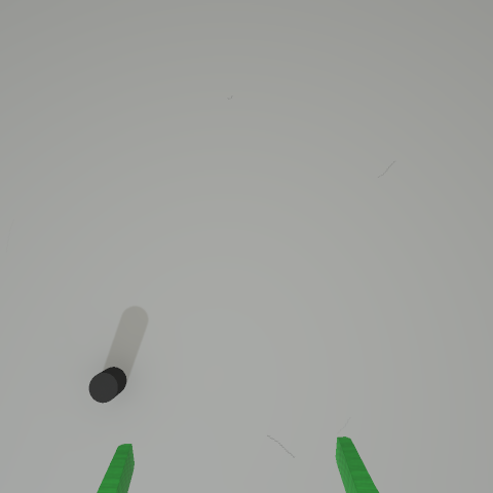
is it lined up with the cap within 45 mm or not no
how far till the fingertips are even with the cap ~90 mm
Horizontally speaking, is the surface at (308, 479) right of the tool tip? yes
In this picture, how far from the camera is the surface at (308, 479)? ~217 mm
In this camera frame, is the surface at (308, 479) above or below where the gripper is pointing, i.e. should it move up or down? down
